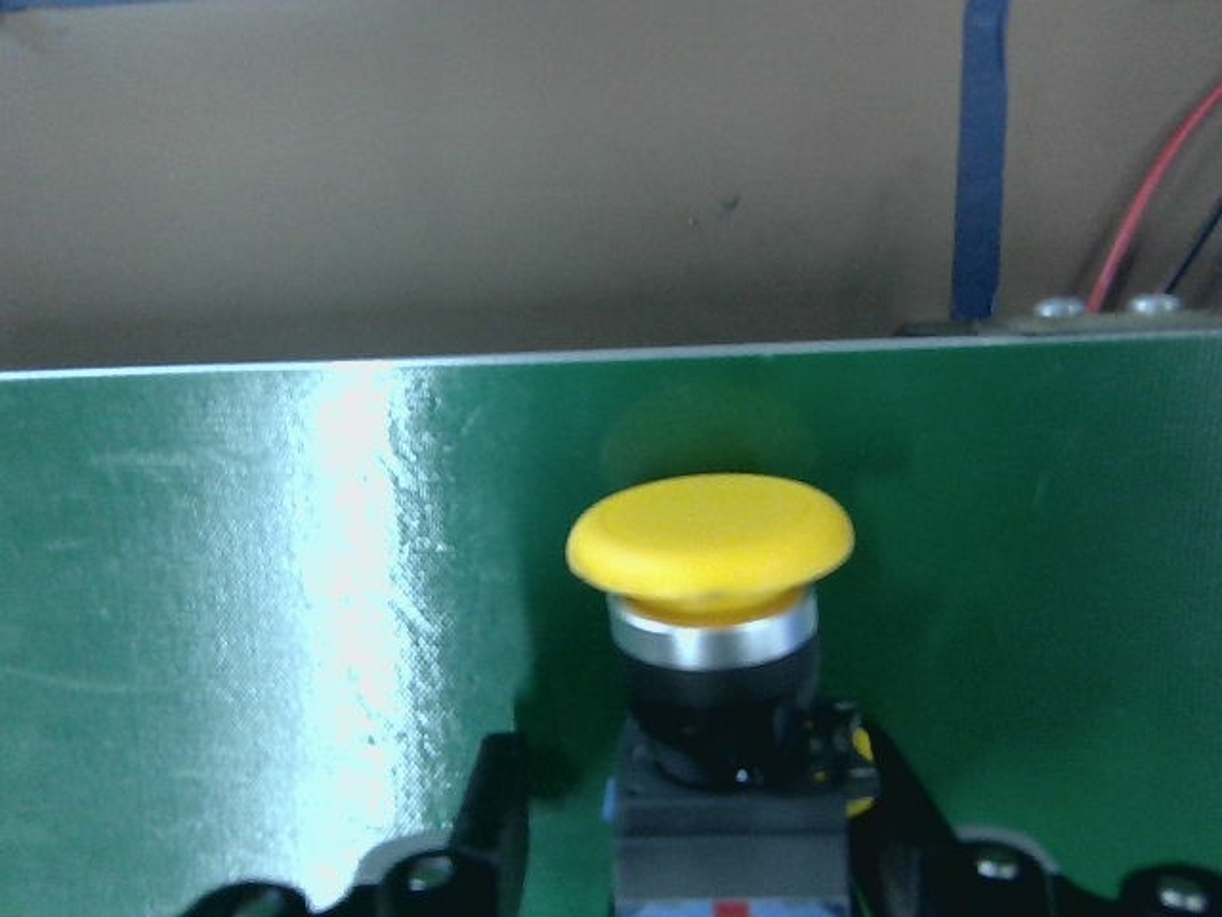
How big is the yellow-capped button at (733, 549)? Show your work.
Physical span ≈ 3.9 cm
Endpoints: (568, 549), (850, 549)
Span in the image = 850 - 568 = 282 px
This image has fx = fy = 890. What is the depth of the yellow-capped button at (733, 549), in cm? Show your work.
Distance from the camera = focal length * physical span / span in the image = 890 * 3.9 / 282 = 12.3 cm
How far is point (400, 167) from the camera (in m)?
0.21
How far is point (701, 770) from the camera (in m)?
0.12
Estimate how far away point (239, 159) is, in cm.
21.3
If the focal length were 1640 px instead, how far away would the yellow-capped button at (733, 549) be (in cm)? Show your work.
Distance from the camera = focal length * physical span / span in the image = 1640 * 3.9 / 282 = 22.7 cm
